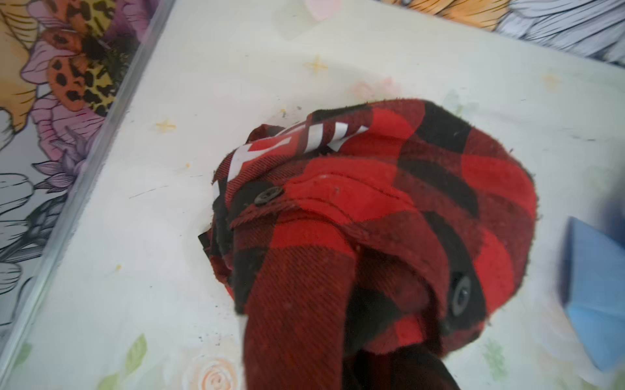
**Taking 30 centimeters as the threshold, is the spot at pixel 201,336 beyond it from the camera? Write 1 for yes and 0 for no.**
0

**Is the spot at pixel 153,61 or is the spot at pixel 236,354 the farther one from the camera?**
the spot at pixel 153,61

**Find the distance between the spot at pixel 255,110 and the camera. Measure in cm.**
~27.1 centimeters

**So which is further, the spot at pixel 520,128 or the spot at pixel 183,164?**
the spot at pixel 520,128

**How far apart, point to point, are the spot at pixel 255,110 and the spot at pixel 201,336, in cm?**
~23.6 centimeters

**how far away is the spot at pixel 133,344 from the camera in this shot
Measure in cm.**
~20.8 centimeters

**Find the real distance, not the image one, between the spot at pixel 183,164 and the spot at pixel 133,344. Measure in cm.**
~17.2 centimeters

